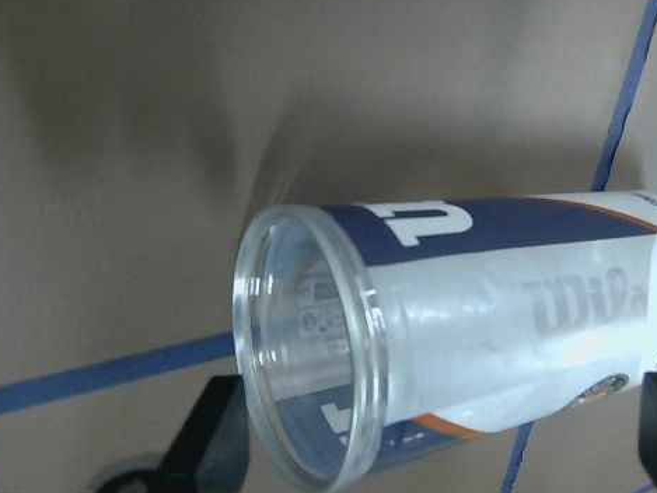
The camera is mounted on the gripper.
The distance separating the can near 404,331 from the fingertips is 17 mm.
